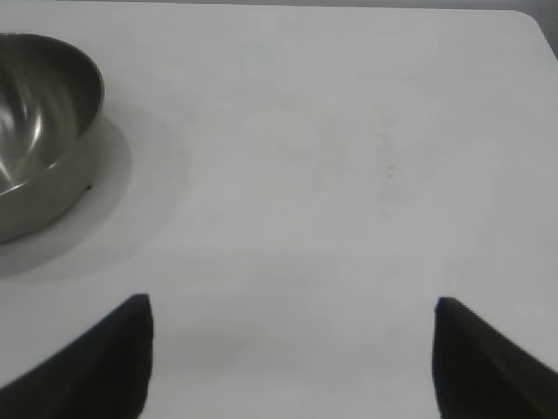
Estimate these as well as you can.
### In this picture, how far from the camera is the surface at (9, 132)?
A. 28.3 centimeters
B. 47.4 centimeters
B.

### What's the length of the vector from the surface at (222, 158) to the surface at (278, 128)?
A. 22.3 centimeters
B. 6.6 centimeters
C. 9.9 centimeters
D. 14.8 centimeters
B.

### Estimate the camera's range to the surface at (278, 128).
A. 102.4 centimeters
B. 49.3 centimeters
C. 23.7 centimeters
B.

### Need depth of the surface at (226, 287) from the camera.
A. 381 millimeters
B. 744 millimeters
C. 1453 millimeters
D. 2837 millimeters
A.

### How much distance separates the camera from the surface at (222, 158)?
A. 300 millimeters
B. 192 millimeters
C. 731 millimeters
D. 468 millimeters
D.

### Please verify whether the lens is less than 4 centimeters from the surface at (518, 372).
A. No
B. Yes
A.

